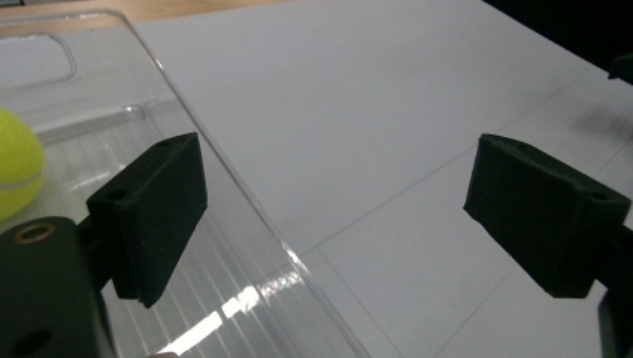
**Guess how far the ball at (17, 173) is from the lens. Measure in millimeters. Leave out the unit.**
163

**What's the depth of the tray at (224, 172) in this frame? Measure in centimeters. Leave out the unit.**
23.1

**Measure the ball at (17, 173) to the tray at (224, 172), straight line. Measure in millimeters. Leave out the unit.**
110

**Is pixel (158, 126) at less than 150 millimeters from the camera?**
no

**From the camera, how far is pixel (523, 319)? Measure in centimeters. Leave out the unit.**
20.8

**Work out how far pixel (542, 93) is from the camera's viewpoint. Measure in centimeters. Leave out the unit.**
41.3

